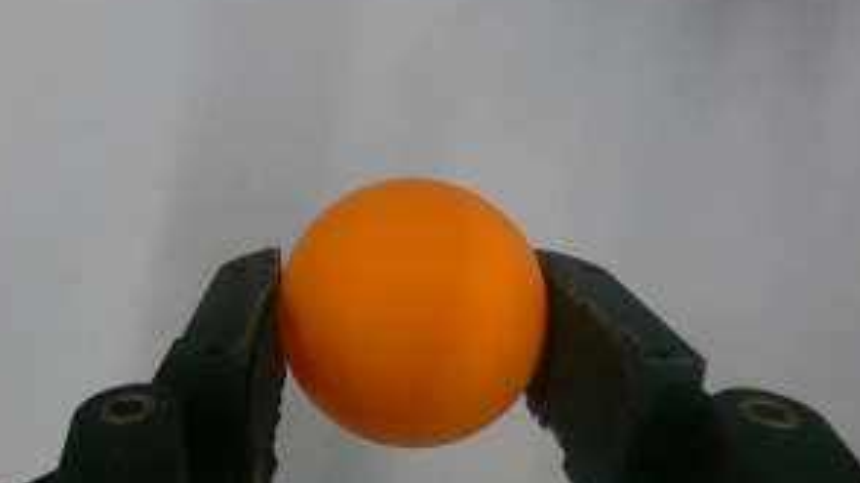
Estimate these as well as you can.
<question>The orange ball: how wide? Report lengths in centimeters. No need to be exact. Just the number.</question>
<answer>3</answer>
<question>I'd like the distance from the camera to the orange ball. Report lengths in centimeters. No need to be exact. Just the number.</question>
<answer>7</answer>
